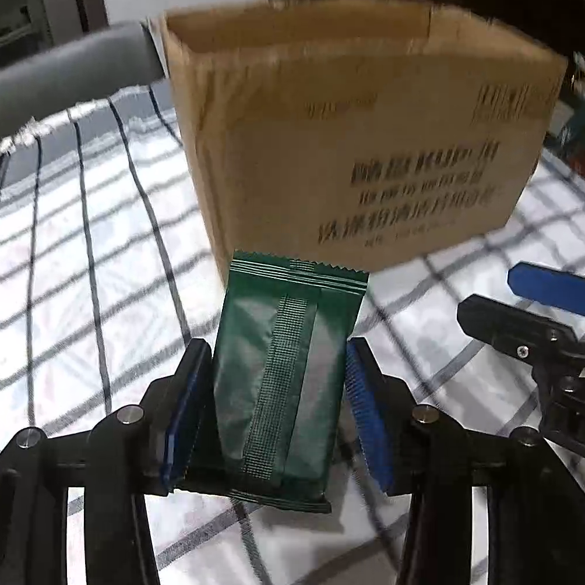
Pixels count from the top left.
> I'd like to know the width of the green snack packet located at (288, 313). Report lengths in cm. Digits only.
4.3
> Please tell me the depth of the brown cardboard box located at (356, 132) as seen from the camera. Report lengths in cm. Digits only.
14.3
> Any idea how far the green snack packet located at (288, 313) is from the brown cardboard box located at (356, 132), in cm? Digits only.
8.1
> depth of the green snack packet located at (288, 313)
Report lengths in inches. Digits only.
4.9
